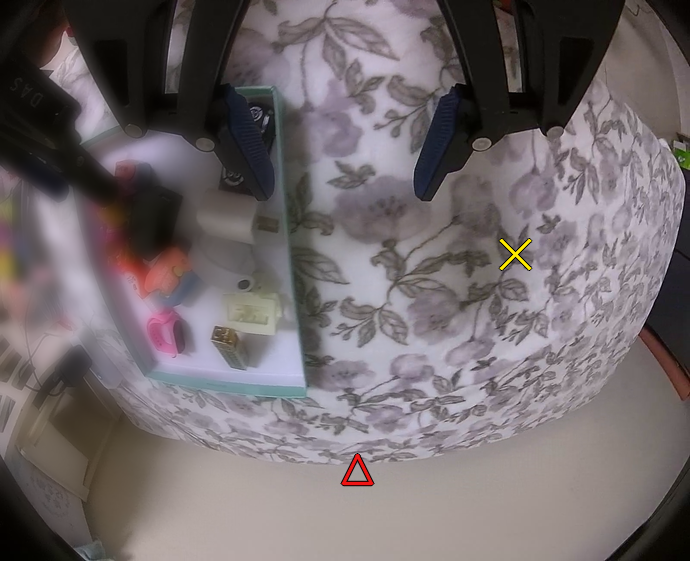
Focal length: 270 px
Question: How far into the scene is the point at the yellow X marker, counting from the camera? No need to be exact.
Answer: 23 cm.

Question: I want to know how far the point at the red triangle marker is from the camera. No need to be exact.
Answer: 41 cm.

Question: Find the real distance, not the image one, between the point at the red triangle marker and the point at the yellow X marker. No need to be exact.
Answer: 48 cm.

